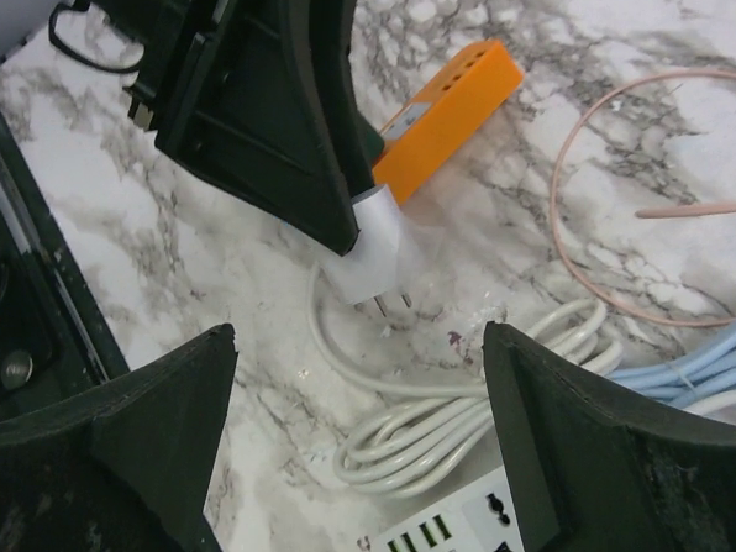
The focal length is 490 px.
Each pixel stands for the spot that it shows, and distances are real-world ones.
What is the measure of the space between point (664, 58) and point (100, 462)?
1.302ft

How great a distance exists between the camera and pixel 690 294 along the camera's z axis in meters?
0.287

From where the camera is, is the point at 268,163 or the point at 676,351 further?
the point at 676,351

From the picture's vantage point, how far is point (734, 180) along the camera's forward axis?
296mm

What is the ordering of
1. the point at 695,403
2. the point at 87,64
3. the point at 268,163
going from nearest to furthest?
the point at 268,163 → the point at 695,403 → the point at 87,64

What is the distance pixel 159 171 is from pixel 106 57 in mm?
155

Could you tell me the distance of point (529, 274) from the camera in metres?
0.315

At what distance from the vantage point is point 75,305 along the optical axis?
0.407m

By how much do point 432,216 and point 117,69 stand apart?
342 mm

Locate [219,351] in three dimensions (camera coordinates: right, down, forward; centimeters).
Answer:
(-4.1, 2.1, 13.4)

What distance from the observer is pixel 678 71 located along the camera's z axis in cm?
32.2

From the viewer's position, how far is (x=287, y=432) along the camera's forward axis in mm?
331

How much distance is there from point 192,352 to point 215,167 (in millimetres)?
104

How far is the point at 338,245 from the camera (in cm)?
20.3

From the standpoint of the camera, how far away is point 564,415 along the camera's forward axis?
0.278 ft

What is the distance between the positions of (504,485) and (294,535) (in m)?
0.148

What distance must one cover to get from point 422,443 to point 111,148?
14.83 inches

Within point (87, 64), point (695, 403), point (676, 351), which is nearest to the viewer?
point (695, 403)

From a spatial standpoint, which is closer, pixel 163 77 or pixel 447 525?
pixel 163 77

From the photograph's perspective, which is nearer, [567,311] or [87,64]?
[567,311]

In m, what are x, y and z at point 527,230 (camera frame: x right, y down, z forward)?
(0.108, -0.031, 0.323)

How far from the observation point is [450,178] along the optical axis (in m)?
0.347

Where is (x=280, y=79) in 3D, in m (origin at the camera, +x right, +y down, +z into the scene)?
(-0.032, -0.073, 0.180)
